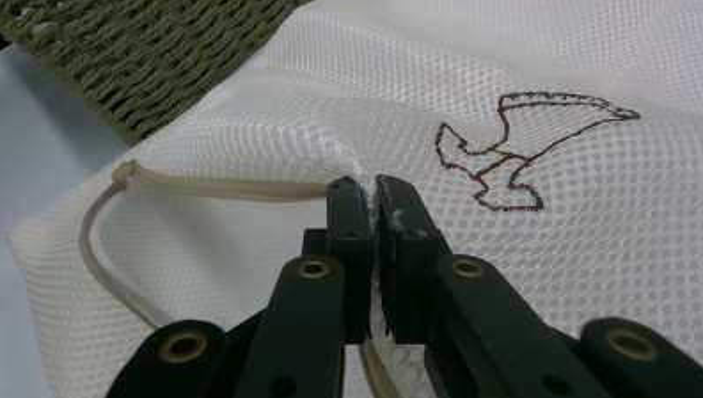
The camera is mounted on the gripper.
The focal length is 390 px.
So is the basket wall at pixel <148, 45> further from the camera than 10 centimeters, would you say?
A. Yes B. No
A.
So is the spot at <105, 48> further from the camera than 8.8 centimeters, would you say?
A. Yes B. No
A.
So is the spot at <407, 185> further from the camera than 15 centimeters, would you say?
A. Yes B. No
B.
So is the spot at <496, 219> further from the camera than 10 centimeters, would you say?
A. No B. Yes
B.
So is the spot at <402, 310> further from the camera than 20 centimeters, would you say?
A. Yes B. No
B.
